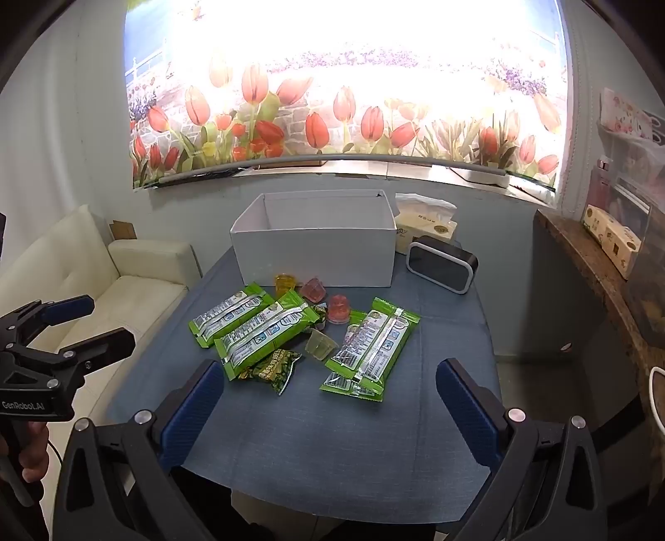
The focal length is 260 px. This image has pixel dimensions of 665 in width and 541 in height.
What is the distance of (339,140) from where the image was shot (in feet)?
1.918

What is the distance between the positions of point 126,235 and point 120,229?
0.215 feet

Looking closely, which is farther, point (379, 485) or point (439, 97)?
point (439, 97)

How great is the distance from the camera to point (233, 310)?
1.354 ft

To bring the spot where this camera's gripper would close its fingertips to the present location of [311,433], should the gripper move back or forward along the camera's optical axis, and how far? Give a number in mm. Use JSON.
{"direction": "forward", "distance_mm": 138}

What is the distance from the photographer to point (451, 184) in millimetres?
590

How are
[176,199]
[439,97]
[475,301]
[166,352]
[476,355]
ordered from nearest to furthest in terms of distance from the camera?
[476,355] < [166,352] < [475,301] < [439,97] < [176,199]

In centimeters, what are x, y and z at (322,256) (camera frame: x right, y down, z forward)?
(-1.0, -5.3, 43.4)

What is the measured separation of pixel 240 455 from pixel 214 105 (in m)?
0.804

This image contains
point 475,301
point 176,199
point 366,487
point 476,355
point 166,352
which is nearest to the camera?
point 366,487

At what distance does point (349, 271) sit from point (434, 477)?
13.75 inches

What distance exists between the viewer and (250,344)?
33.3 centimetres

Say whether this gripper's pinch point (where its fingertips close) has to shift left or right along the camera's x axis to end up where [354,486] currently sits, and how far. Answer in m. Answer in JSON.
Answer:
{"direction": "right", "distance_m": 0.027}

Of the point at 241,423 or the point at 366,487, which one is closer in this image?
the point at 366,487

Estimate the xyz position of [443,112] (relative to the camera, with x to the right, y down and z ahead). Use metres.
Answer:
(0.289, -0.439, 0.483)

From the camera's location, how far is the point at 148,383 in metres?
0.309

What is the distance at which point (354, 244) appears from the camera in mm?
415

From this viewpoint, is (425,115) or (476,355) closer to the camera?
(476,355)

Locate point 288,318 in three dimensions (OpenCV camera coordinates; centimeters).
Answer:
(-5.5, 4.4, 34.9)

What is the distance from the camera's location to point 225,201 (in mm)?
786

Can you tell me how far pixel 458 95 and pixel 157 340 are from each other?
0.855 metres

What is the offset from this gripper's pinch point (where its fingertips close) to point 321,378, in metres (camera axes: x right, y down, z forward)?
(-0.010, 0.085, 0.198)

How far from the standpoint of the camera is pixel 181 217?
864 mm

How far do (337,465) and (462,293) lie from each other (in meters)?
0.361

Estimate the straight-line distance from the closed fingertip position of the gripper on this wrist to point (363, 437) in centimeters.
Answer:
19.5

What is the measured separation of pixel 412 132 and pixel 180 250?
2.982 ft

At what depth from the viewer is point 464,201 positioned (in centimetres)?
60.2
